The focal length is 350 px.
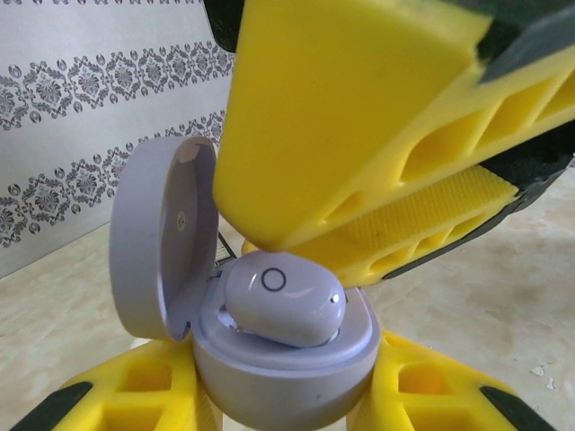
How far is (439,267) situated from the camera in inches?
13.94

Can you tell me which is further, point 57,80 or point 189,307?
point 57,80

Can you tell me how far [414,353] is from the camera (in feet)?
0.229

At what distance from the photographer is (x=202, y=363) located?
0.064 metres

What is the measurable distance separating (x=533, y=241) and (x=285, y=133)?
0.421 m

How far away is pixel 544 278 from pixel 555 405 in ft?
0.450

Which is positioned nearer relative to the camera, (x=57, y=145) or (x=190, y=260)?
(x=190, y=260)

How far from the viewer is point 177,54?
631 mm

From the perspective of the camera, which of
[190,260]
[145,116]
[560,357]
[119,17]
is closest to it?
[190,260]

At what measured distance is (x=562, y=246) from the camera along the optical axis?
1.176 ft

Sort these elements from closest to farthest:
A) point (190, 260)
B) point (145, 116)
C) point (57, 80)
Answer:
point (190, 260) < point (57, 80) < point (145, 116)

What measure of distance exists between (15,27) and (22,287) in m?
0.314

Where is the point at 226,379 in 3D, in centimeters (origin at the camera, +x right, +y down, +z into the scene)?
(-0.9, 2.8, 6.0)

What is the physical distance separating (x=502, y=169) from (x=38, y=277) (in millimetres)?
507

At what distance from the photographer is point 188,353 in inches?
2.77

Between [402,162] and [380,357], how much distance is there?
41 mm

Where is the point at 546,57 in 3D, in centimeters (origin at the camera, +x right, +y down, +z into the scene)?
(2.9, -1.8, 3.8)

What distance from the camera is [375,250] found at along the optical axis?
2.82 inches

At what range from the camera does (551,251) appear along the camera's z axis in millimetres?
354

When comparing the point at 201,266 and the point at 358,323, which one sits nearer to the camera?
the point at 358,323

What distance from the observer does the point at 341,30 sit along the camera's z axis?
4.1 centimetres

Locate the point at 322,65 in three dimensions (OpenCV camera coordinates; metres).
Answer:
(0.005, -0.019, 0.043)
